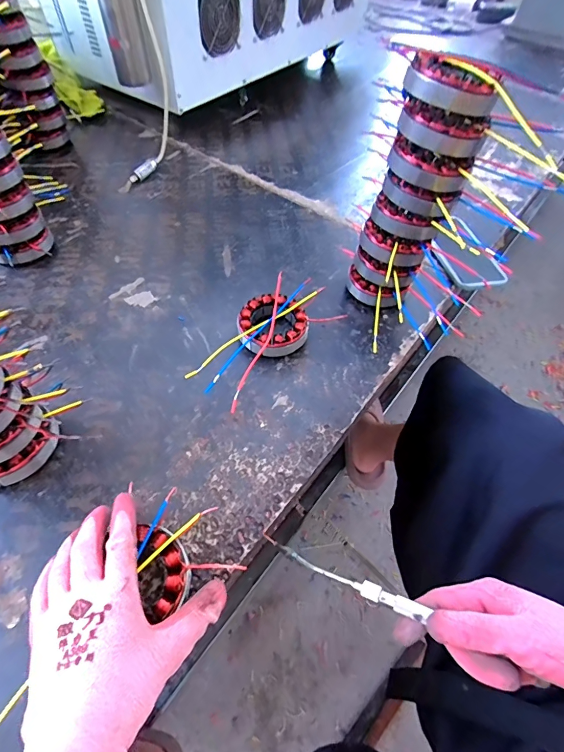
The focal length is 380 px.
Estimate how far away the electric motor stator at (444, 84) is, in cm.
35.6
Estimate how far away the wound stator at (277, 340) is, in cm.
47.0
